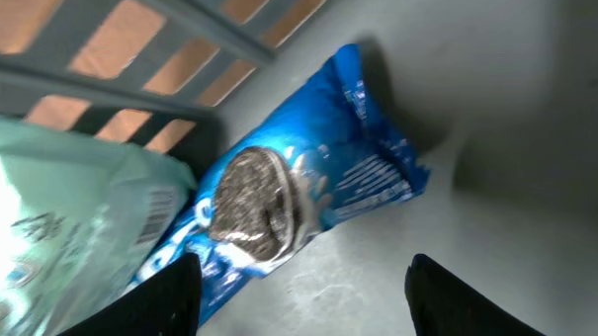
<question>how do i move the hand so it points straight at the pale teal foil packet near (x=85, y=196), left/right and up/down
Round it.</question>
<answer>Relative to where the gripper currently aims, the pale teal foil packet near (x=85, y=196) lies 3in to the left and 1in up.</answer>
